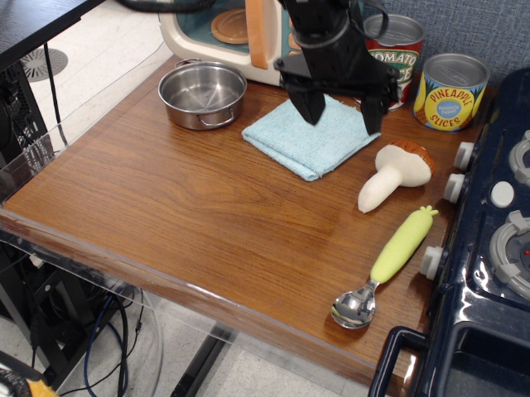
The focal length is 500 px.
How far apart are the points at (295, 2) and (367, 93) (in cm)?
9.7
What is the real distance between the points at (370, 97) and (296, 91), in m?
0.06
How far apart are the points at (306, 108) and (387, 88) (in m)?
0.07
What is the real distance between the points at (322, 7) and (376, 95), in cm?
8.8
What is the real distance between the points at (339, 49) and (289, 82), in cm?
6.8
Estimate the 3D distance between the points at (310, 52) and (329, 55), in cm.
1.4
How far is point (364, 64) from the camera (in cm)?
37.6
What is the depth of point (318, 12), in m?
0.32
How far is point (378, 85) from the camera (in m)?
0.38
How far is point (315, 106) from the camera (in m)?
0.44
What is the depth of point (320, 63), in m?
0.37
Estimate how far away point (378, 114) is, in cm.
38.6
